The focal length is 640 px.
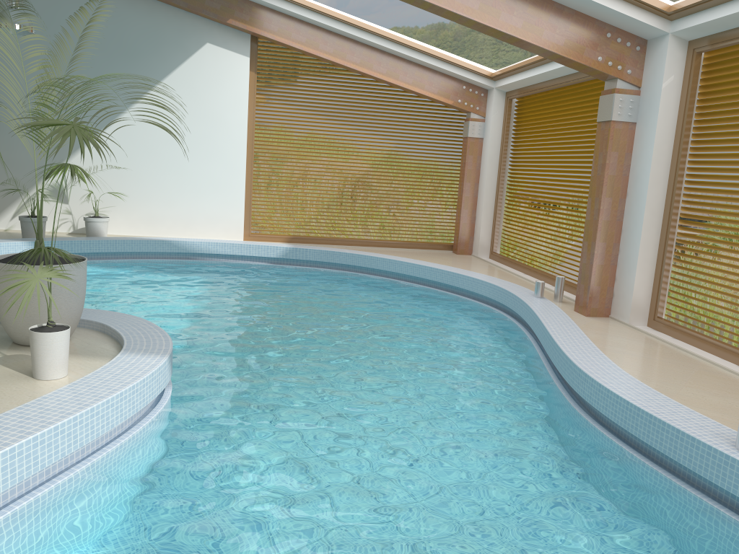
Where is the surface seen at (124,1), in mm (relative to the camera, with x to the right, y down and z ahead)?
(-4118, -4628, 10758)

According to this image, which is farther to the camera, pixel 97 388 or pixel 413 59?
pixel 413 59

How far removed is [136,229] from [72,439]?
855 cm

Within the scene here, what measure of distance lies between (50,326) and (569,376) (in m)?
3.90

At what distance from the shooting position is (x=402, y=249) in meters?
12.3

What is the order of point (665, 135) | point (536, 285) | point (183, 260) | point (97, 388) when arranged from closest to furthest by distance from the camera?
point (97, 388) → point (665, 135) → point (536, 285) → point (183, 260)

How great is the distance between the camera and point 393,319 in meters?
7.67

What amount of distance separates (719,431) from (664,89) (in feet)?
13.3

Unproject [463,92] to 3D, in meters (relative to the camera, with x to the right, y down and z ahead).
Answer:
(1.71, -3.35, 11.63)

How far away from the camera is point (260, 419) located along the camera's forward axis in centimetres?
443

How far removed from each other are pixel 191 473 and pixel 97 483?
0.49 m

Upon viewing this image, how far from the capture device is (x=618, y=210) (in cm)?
716

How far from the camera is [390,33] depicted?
1082 centimetres

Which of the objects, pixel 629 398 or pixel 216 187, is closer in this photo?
pixel 629 398

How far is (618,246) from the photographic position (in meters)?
7.24

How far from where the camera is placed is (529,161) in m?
10.9

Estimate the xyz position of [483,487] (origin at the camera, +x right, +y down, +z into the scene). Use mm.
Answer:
(654, 1211, 3683)

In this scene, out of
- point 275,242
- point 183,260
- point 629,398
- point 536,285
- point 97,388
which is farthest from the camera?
point 275,242

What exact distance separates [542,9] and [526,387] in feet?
12.8

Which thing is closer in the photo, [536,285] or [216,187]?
[536,285]

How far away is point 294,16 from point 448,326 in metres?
6.43

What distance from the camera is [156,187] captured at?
37.3 ft

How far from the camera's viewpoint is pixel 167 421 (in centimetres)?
428
